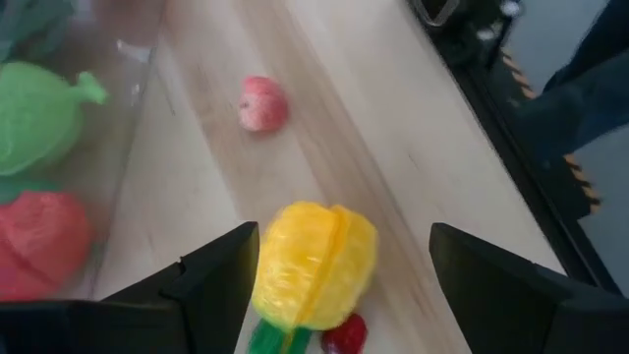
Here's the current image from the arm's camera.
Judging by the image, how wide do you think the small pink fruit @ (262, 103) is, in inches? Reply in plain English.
To grasp the small pink fruit @ (262, 103), the gripper must open about 0.9 inches.
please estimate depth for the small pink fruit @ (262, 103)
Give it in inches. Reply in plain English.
The distance between the lens and the small pink fruit @ (262, 103) is 6.2 inches.
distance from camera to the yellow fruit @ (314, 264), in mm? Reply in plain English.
The range from the camera to the yellow fruit @ (314, 264) is 120 millimetres.
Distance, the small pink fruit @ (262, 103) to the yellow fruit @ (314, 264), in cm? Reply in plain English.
Measured in 3D, the distance from the small pink fruit @ (262, 103) to the yellow fruit @ (314, 264) is 8.2 centimetres.
